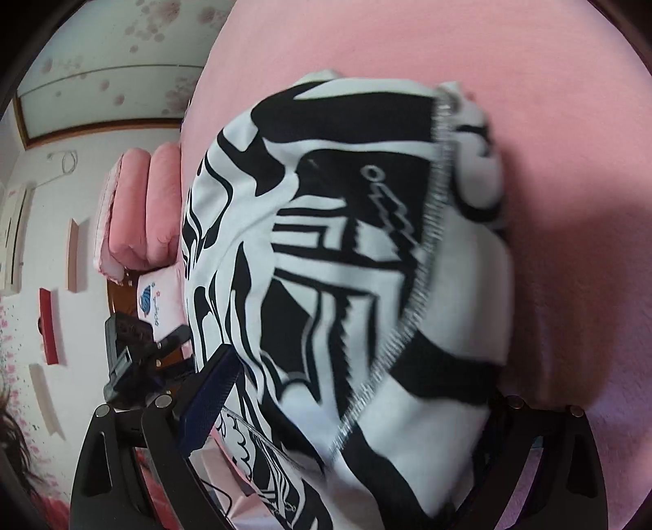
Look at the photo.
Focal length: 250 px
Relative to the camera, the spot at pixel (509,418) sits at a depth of 6 cm.
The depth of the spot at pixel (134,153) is 101 cm.
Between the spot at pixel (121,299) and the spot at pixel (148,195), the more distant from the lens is the spot at pixel (121,299).
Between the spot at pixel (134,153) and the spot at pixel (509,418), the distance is 174 cm.
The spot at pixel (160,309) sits 111 cm from the camera.
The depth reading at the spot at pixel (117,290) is 122 cm.
